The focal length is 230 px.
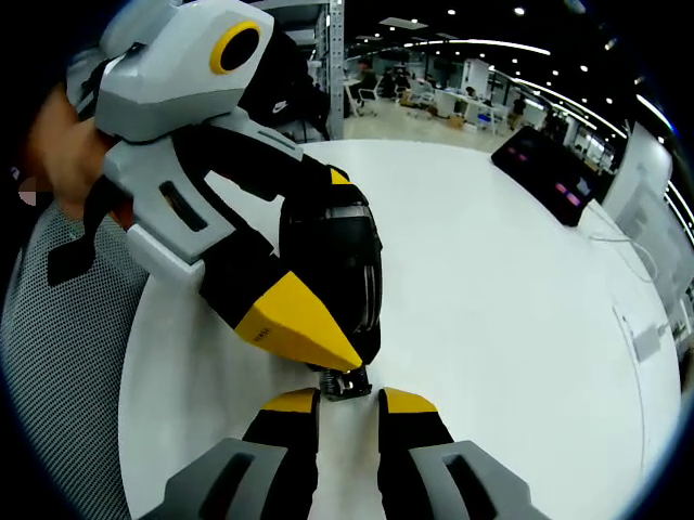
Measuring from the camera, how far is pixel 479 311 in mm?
159

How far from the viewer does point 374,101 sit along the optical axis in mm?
3411

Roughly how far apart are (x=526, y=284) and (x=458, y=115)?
14.189ft

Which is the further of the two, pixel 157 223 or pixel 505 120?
pixel 505 120

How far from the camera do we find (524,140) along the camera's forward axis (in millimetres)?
312

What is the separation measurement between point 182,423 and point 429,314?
195mm

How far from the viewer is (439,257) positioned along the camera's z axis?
19.2 centimetres

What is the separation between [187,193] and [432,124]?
3.914 meters

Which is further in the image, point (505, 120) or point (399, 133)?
point (505, 120)

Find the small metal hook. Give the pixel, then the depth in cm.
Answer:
(344,385), 11.5 cm

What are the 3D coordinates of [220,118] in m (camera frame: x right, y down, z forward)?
(-0.077, -0.094, 0.098)

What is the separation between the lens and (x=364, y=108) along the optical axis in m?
3.161

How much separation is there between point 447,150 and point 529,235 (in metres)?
0.249

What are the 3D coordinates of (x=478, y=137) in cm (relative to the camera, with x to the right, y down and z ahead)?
(205.0, -220.2, 272.4)

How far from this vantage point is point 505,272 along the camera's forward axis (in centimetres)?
18.4

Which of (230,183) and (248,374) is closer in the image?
(248,374)

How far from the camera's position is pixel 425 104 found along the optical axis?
3.224 metres

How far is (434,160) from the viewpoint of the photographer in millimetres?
327
